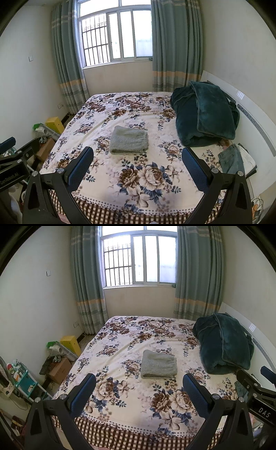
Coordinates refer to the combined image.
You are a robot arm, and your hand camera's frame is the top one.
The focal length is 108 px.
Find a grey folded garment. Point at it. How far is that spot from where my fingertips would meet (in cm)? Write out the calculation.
Where the fingertips would meet: pixel (136, 147), depth ≈ 12.9 cm
Grey folded garment: pixel (128, 140), depth ≈ 86.8 cm
Forward = object depth − fingertip depth = 86.8 − 12.9 = 73.9 cm
Right of the fingertips ≈ -5.2 cm
Down from the fingertips ≈ 14.5 cm
Distance = √(forward² + right² + down²) = √(73.9² + (-5.2)² + 14.5²) = 75.5 cm
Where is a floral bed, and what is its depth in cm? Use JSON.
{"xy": [131, 107], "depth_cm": 131.0}
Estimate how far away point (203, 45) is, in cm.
122.2
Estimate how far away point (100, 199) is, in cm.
49.9
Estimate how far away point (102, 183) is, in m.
0.595
